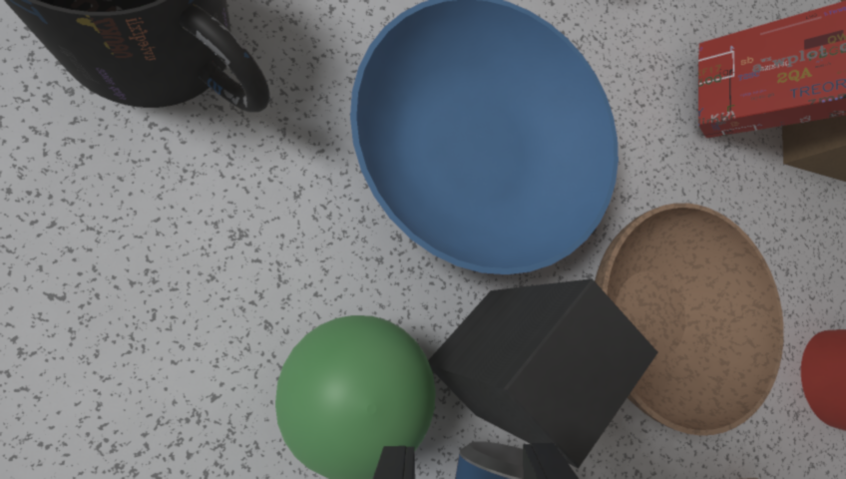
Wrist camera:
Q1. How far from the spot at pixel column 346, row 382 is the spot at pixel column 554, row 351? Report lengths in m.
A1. 0.075 m

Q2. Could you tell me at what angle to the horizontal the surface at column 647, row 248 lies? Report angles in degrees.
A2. 31 deg

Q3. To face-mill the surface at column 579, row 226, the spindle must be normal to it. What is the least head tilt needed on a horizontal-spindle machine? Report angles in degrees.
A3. 31 deg

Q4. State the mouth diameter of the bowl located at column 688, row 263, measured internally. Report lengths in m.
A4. 0.119 m

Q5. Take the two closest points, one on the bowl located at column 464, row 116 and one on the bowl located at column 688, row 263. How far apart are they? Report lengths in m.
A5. 0.013 m

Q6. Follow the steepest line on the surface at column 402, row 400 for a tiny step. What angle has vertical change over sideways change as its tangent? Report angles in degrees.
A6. 23 deg

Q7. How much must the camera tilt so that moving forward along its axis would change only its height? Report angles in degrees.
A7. 19 deg

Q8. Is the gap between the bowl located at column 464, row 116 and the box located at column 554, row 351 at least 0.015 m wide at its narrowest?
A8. no

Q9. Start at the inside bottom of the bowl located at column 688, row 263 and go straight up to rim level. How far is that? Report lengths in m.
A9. 0.034 m

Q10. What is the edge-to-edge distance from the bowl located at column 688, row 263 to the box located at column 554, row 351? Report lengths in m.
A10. 0.018 m

